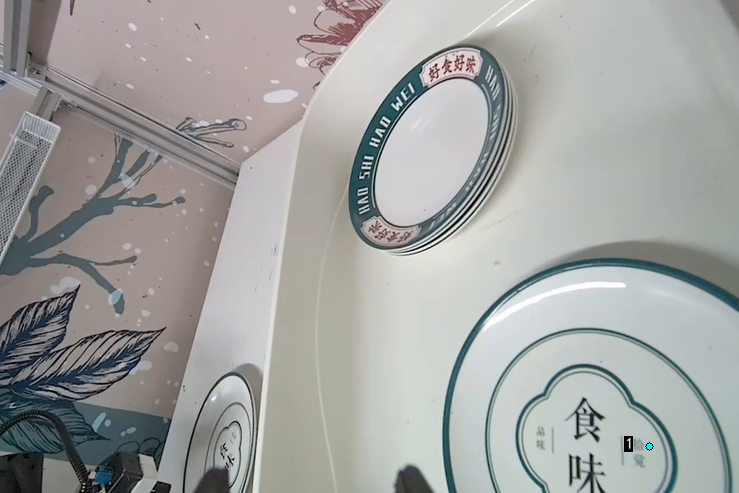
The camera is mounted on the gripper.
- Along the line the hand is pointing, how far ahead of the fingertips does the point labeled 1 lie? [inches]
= 3.4
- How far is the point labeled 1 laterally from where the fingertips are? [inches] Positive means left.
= -6.4
